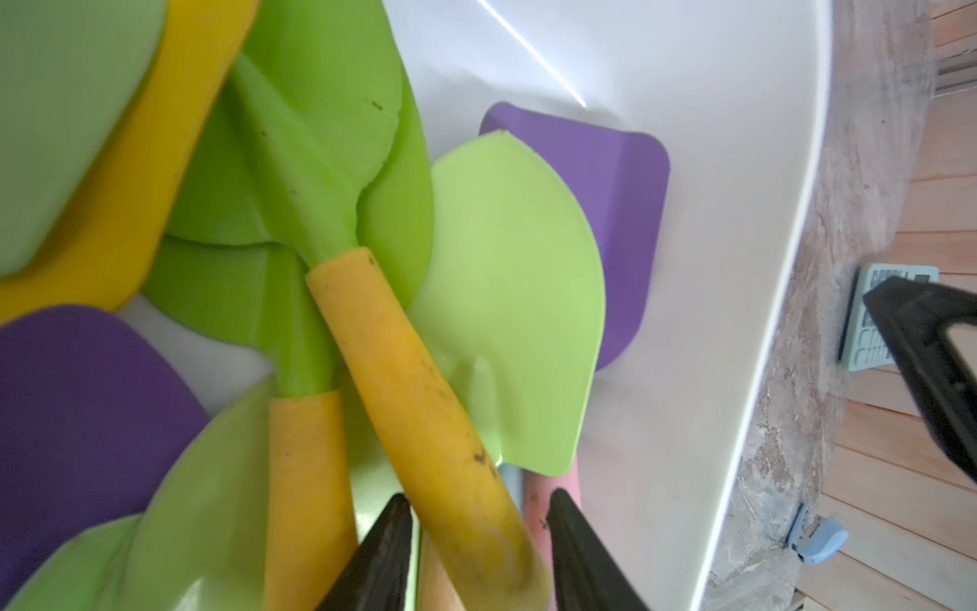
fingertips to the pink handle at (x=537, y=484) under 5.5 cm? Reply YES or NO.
YES
